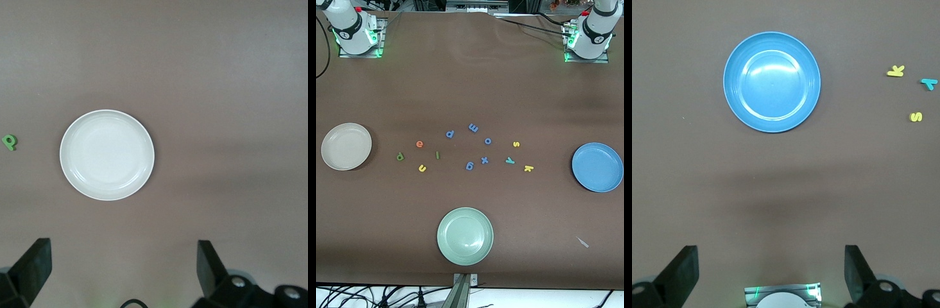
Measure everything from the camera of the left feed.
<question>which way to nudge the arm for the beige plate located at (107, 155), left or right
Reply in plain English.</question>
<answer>For alignment with the beige plate located at (107, 155), the direction of travel is left.</answer>
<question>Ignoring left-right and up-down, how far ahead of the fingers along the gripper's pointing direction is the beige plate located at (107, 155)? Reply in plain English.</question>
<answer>In the pointing direction, the distance still to close between the jaws and the beige plate located at (107, 155) is 15.1 inches.</answer>
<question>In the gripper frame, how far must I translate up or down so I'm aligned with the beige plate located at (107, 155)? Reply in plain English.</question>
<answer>Aligning the fingers with the beige plate located at (107, 155), as seen in the wrist camera, takes a vertical move of 0.6 inches up.</answer>
